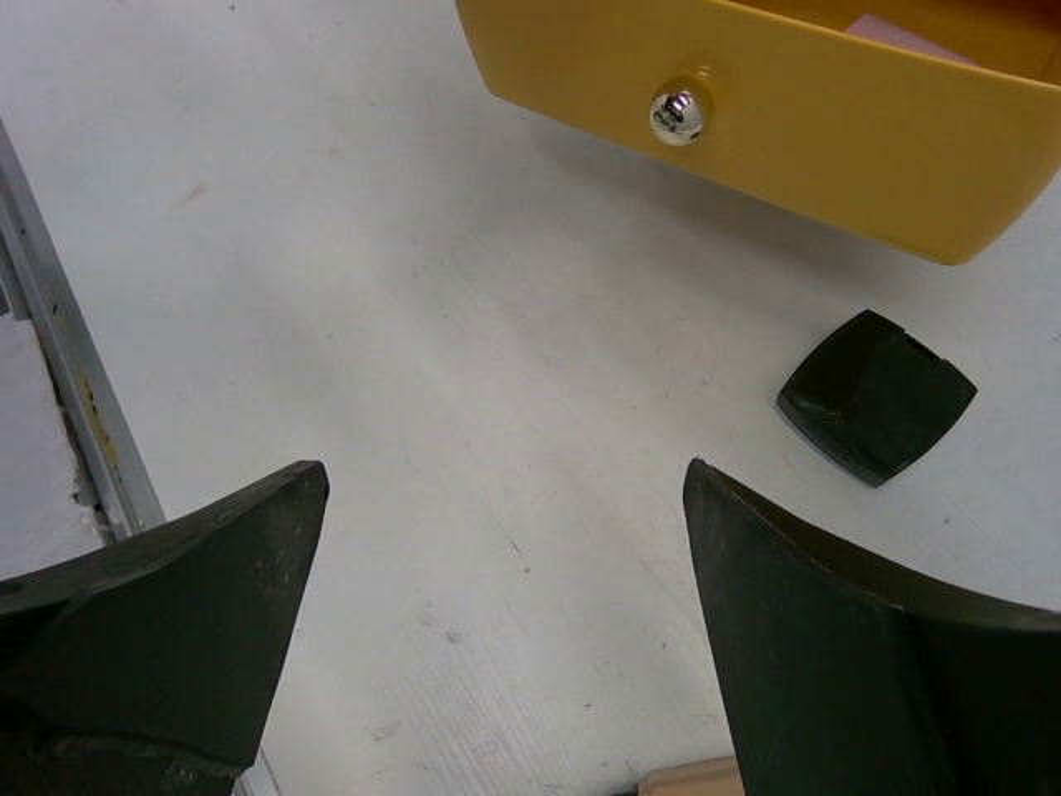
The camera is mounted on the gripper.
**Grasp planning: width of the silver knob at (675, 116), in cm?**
Roughly 1.9 centimetres.

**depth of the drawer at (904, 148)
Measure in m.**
Roughly 0.204 metres.

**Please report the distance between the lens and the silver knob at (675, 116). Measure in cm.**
Roughly 22.9 centimetres.

